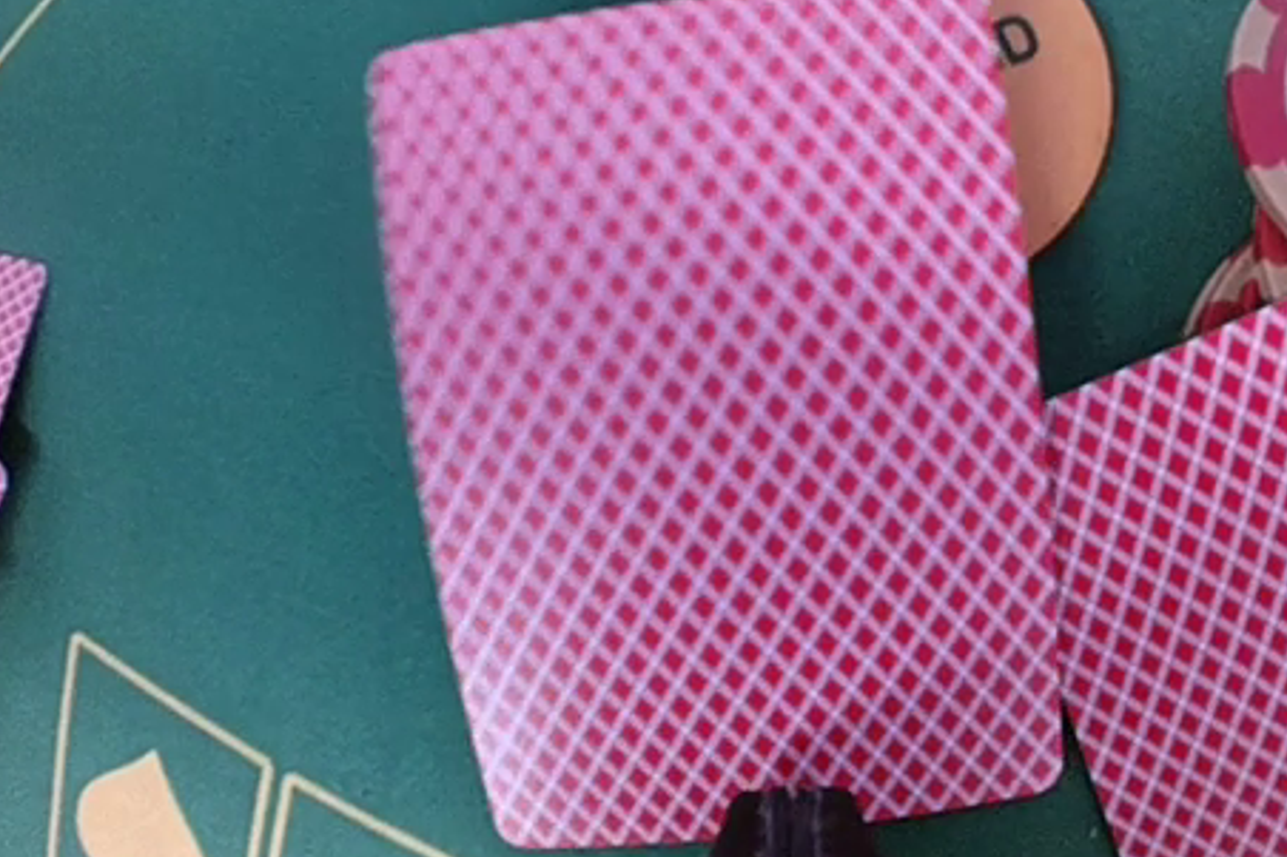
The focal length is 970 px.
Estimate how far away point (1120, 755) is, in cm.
8.9
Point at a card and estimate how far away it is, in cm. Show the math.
Location: (707, 266)
Edge pixels: (414, 455), (1039, 377)
Apparent size = sqrt((1039 - 414)^2 + (455 - 377)^2) = 630 px
Physical size: about 6.2 cm
Distance from the camera = focal length * physical size / apparent size = 970 * 6.2 / 630 = 9.5 cm
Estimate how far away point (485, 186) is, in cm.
9.1
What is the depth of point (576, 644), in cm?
9.1
